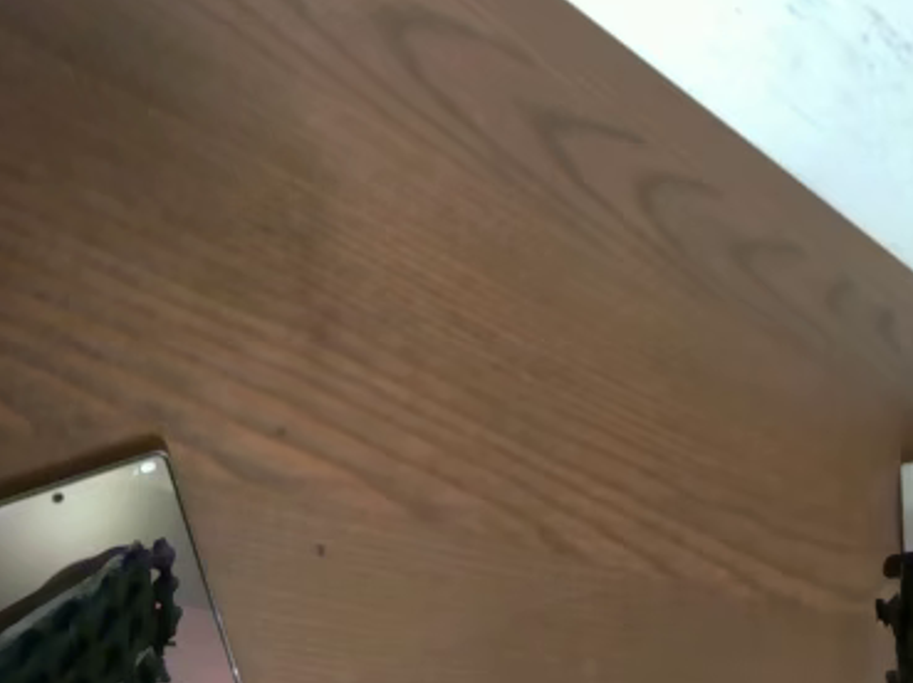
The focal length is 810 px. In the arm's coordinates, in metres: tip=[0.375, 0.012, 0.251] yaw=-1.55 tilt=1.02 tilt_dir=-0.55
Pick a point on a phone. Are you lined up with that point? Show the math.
Phone: pixel (3, 545)
Spot straight below the gripper: (45, 590)
Gap right in the picture ≈ -0.017 m
Gap up in the picture ≈ 0.014 m
Picture right, in the arm's axes = (cos(yaw), sin(yaw)) = (cos(-1.55), sin(-1.55)) = (0.021, -1.000)
Picture up, in the arm's axes = (-sin(yaw), cos(yaw)) = (1.000, 0.021)
Move = gap right * picture right + gap up * picture up = -0.017 * (0.021, -1.000) + 0.014 * (1.000, 0.021) = (0.014, 0.017) m
New position = tip + move = (0.375, 0.012) + (0.014, 0.017) = (0.389, 0.029) m
Distance to move = sqrt(0.014^2 + 0.017^2) = 0.022 m
Lined up (within 0.02 m)? 0.022 >= 0.02, so no
